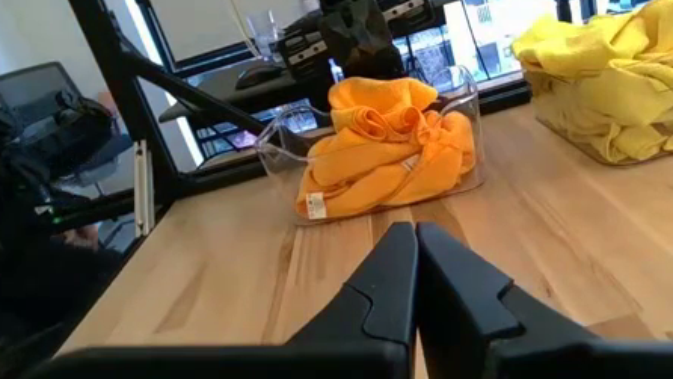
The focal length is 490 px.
Depth to the surface at (110, 317), please.
a) 86.8cm b) 52.9cm
Answer:
b
Please give distance of the surface at (110, 317) from the surface at (95, 195).
a) 46.9cm b) 83.8cm
Answer:
a
What's the camera depth reading for the surface at (95, 195)?
a) 49.2cm b) 333.8cm c) 176.3cm d) 93.1cm
Answer:
d
camera to the surface at (379, 180) distance pls
a) 188.5cm b) 53.8cm c) 28.8cm d) 100.8cm
Answer:
b
Guess how far the surface at (36, 79) is from the lens.
a) 101.6cm b) 315.7cm c) 179.1cm d) 556.7cm
Answer:
b
Say the depth of the surface at (453, 138).
a) 51.3cm b) 35.7cm
Answer:
a
How far do you reckon the surface at (322, 27) is from the surface at (379, 180)?
a) 34.9cm b) 17.9cm c) 9.2cm
Answer:
b
I'd like to know which is nearer the camera: the surface at (142, 366) or the surface at (322, 27).
a) the surface at (142, 366) b) the surface at (322, 27)
Answer:
a
